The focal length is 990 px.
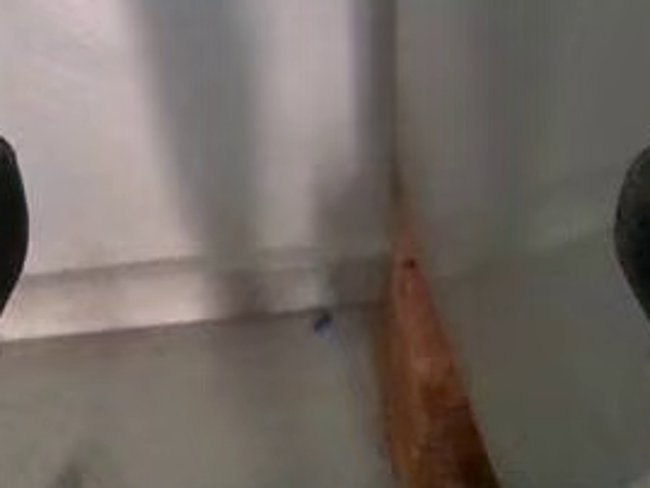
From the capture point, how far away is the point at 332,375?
0.908m

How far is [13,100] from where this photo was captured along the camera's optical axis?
71.5 centimetres

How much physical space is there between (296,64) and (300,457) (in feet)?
1.139

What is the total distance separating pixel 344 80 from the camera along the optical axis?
29.33 inches

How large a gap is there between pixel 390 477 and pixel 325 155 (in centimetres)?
27.9

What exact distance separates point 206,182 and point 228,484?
0.258 meters

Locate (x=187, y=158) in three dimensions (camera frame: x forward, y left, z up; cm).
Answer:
(78.6, 11.2, 7.0)

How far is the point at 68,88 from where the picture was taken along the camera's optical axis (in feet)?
2.341

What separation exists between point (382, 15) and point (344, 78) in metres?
0.064

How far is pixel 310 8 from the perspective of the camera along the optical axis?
687mm

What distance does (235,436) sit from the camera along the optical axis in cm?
87.7

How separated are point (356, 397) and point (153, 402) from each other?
0.596ft

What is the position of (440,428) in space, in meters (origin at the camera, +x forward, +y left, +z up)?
(0.726, -0.081, -0.130)

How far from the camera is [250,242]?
0.877m

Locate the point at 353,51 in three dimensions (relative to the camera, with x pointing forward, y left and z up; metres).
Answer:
(0.725, -0.021, 0.144)

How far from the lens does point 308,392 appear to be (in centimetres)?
90.0

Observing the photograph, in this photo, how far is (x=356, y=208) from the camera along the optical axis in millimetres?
860

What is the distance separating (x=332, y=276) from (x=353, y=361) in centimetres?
7.9
